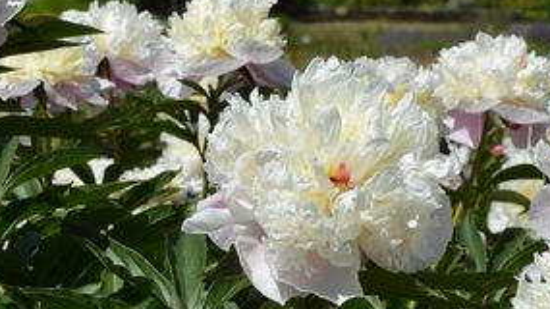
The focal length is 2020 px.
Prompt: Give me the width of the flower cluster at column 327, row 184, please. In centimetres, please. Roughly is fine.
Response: 16 centimetres

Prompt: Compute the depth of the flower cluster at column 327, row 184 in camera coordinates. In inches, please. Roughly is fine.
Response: 49 inches

